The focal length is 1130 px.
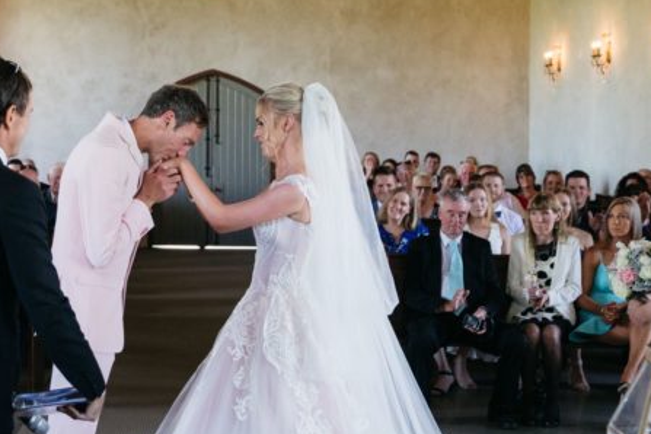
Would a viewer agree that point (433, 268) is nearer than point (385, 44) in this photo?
Yes

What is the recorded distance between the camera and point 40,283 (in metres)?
2.58

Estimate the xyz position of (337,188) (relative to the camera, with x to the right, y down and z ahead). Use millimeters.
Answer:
(39, -106, 4183)

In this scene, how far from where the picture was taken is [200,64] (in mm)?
16194

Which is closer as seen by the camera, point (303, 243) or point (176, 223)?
point (303, 243)

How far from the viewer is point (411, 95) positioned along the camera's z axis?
53.7 feet

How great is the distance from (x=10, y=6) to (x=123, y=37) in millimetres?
1681

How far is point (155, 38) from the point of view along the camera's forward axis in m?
16.1

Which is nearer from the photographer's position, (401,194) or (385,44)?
(401,194)

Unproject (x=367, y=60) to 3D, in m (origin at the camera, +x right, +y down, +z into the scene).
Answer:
(0.59, -2.25, 16.28)

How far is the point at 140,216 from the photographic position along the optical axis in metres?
3.71

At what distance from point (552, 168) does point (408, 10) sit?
10.1ft

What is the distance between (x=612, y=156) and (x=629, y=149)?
0.61 meters

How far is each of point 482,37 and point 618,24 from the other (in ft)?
12.4

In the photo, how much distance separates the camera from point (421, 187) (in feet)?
34.8

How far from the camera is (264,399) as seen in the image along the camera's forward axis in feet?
13.5

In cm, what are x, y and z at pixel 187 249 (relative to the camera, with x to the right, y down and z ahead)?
(-200, 47, 1617)

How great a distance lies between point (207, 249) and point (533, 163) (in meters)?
4.75

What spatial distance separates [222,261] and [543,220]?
8.55m

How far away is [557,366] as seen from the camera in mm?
6416

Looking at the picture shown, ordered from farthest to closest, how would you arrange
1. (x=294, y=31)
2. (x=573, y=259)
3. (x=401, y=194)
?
(x=294, y=31)
(x=401, y=194)
(x=573, y=259)

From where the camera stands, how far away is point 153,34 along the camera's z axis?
16040mm

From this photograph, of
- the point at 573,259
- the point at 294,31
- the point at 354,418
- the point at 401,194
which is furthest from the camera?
the point at 294,31
